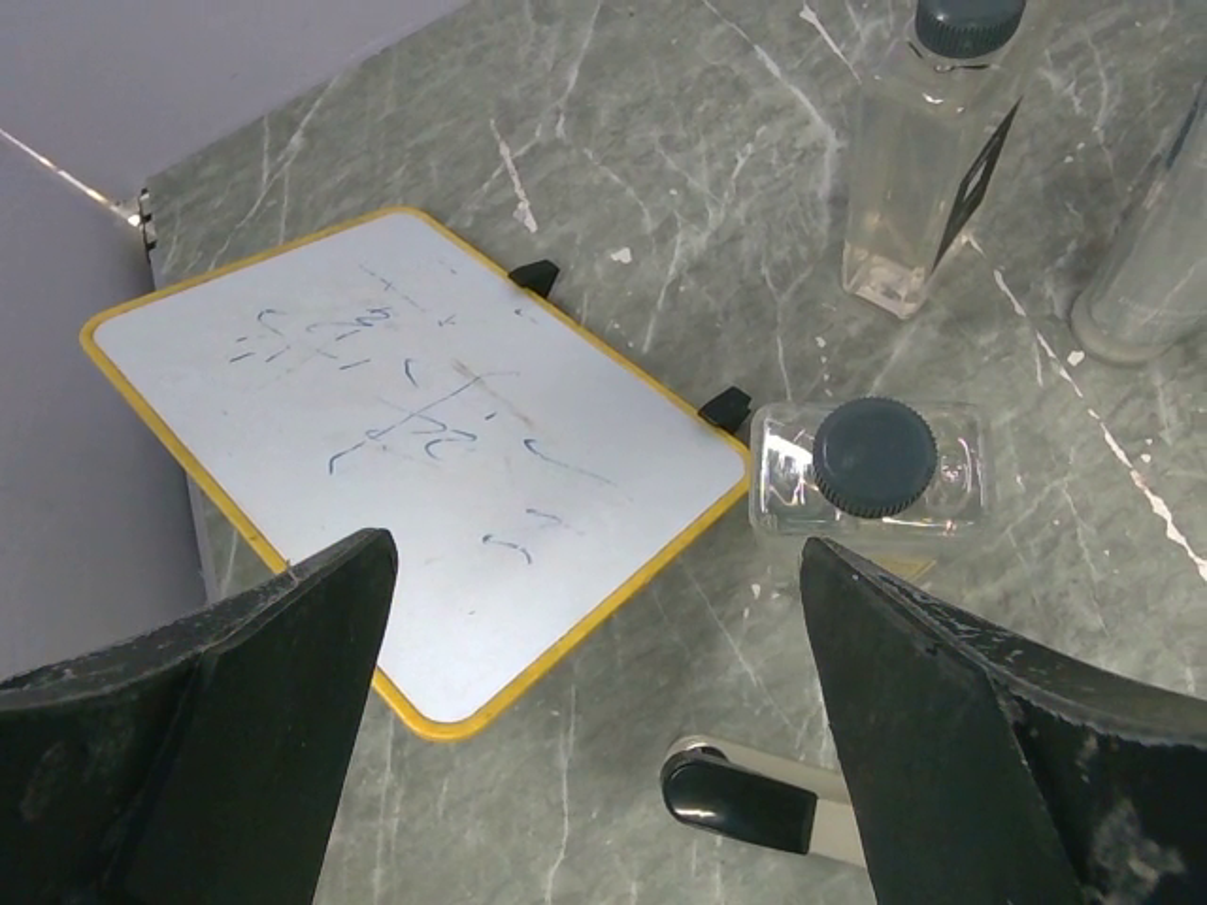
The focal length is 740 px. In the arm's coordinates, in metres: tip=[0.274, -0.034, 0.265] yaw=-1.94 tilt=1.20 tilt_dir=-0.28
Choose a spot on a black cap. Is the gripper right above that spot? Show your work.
Black cap: at (874, 444)
Going straight down, the gripper lands at: (724, 642)
Error right in the picture ≈ 0.062 m
Error up in the picture ≈ 0.043 m
Picture right, in the arm's axes = (cos(yaw), sin(yaw)) = (cos(-1.94), sin(-1.94)) = (-0.361, -0.933)
Picture up, in the arm's axes = (-sin(yaw), cos(yaw)) = (0.933, -0.361)
Move = error right × picture right + error up × picture up = 0.062 × (-0.361, -0.933) + 0.043 × (0.933, -0.361) = (0.018, -0.073) m
New position = tip + move = (0.274, -0.034) + (0.018, -0.073) = (0.292, -0.107) m
Distance to move = √(0.018² + (-0.073)²) = 0.075 m
Lined up (within 0.02 m)? 0.075 ≥ 0.02, so no
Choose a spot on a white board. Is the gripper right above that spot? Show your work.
White board: at (363, 378)
Going straight down, the gripper lands at: (724, 642)
Error right in the picture ≈ -0.169 m
Error up in the picture ≈ 0.127 m
Picture right, in the arm's axes = (cos(yaw), sin(yaw)) = (cos(-1.94), sin(-1.94)) = (-0.361, -0.933)
Picture up, in the arm's axes = (-sin(yaw), cos(yaw)) = (0.933, -0.361)
Move = error right × picture right + error up × picture up = -0.169 × (-0.361, -0.933) + 0.127 × (0.933, -0.361) = (0.180, 0.112) m
New position = tip + move = (0.274, -0.034) + (0.180, 0.112) = (0.454, 0.078) m
Distance to move = √(0.180² + 0.112²) = 0.212 m
Lined up (within 0.02 m)? 0.212 ≥ 0.02, so no
